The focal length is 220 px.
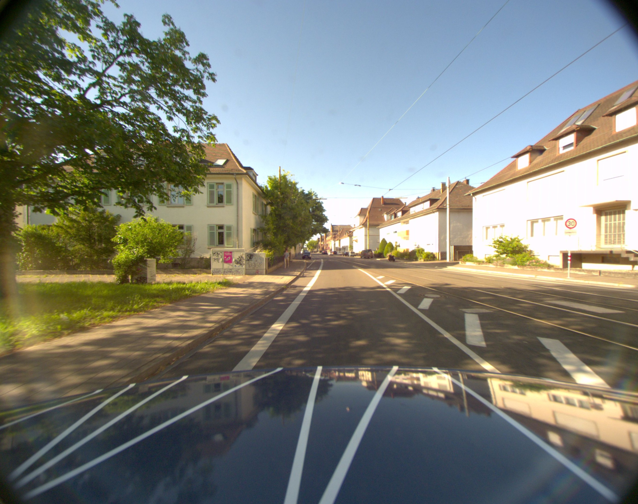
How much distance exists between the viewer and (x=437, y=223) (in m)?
30.5

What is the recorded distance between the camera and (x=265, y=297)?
8076 mm

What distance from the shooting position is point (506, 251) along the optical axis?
18.6 meters

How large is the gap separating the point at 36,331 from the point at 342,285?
28.7 ft

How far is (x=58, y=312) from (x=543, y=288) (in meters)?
15.6

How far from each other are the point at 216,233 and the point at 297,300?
1307 centimetres

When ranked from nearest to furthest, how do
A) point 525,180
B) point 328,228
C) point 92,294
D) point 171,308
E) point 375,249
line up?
point 171,308 < point 92,294 < point 525,180 < point 328,228 < point 375,249

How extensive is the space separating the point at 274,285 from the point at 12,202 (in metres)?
7.99

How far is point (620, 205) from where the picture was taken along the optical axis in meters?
12.8

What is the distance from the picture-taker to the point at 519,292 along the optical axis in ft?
26.0

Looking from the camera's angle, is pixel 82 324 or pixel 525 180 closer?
pixel 82 324

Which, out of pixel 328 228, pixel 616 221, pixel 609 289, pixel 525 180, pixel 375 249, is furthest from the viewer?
pixel 375 249

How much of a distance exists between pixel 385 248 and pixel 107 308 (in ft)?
140

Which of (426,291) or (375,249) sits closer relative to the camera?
(426,291)

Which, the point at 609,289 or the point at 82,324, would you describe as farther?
the point at 609,289

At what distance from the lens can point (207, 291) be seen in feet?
27.5

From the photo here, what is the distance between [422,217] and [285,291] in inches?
1215

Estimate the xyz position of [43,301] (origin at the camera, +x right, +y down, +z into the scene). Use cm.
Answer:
(-802, 137, 648)

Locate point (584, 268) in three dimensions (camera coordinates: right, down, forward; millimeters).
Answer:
(16656, 891, 14122)

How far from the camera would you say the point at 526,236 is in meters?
18.3

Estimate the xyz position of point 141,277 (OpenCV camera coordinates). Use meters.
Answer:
(-7.55, 0.99, 9.47)

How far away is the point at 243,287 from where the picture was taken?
971 centimetres

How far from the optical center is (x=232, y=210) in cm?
1788
